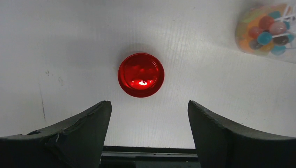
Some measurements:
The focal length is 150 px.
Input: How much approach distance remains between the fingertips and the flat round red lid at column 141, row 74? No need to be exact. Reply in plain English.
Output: 3 inches or so.
